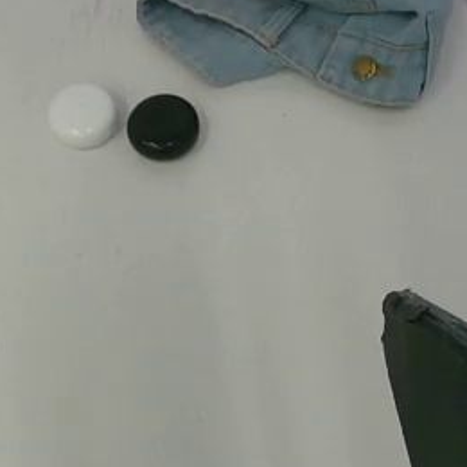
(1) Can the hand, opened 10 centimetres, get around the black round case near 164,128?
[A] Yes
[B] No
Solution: A
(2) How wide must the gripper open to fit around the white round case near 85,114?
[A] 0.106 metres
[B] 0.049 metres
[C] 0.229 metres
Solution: B
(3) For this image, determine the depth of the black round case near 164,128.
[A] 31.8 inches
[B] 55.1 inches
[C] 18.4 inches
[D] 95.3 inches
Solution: C
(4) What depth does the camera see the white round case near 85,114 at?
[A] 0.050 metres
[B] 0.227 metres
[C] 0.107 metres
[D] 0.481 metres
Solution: D
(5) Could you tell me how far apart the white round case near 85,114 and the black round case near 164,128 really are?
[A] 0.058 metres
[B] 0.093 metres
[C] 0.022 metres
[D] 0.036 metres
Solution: A
